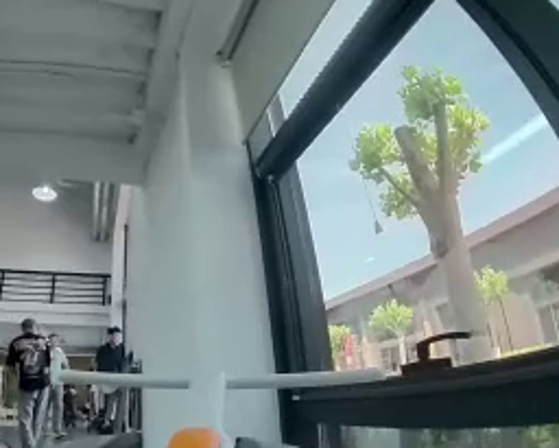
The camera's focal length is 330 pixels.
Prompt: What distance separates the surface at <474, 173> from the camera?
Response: 66 cm

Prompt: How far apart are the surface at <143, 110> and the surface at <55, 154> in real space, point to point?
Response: 76 cm

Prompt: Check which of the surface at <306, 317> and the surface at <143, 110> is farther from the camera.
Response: The surface at <143, 110>

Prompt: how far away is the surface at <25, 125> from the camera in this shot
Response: 183 cm

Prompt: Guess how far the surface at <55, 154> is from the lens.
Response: 197 cm

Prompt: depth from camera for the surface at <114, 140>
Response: 219 cm

